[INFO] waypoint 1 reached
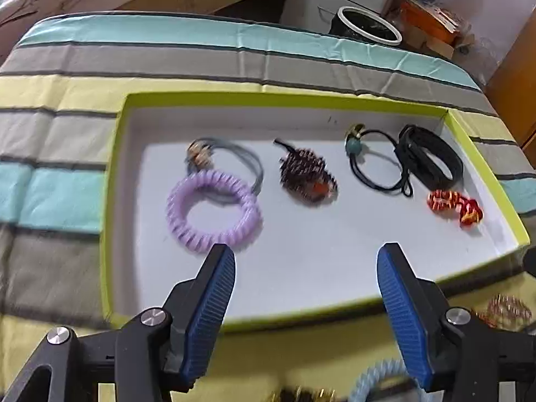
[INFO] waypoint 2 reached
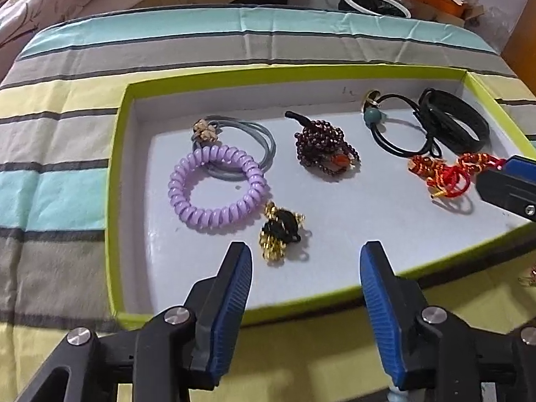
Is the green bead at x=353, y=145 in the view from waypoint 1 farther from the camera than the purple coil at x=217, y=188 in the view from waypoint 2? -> yes
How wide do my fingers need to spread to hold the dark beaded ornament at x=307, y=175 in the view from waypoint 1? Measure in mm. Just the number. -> 31
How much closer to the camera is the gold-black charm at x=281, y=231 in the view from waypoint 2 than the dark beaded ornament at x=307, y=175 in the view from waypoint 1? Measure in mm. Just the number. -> 54
